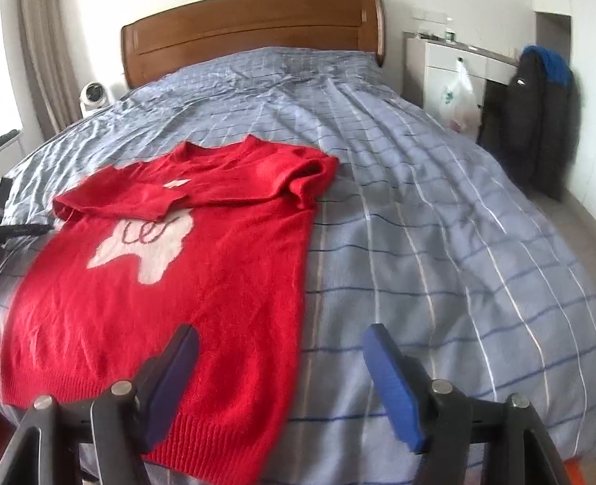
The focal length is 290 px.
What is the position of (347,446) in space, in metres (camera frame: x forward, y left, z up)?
(0.152, -0.034, -0.129)

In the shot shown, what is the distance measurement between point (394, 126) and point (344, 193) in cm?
27.3

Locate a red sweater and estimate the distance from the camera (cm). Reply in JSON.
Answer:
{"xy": [162, 301], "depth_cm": 22.6}

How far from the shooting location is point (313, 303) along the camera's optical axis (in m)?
0.226

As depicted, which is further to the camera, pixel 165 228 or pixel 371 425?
pixel 165 228

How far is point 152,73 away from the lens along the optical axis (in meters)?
1.597

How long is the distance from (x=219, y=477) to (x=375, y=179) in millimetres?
382

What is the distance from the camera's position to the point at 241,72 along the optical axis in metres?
1.267

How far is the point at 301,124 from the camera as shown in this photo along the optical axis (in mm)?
583

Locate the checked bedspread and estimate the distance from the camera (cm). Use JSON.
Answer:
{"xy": [441, 258], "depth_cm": 27.1}

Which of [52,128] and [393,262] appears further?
[52,128]

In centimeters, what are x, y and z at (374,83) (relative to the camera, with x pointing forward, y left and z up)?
(118.6, -36.6, 73.7)

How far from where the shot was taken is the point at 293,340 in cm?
19.8

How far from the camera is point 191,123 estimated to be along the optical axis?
0.694 metres

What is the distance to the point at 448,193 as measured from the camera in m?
0.355

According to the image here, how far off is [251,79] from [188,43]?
74.1 cm

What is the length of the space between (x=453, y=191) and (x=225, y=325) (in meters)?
0.332

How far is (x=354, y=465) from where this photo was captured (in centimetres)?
14.3

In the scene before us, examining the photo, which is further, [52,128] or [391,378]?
[52,128]
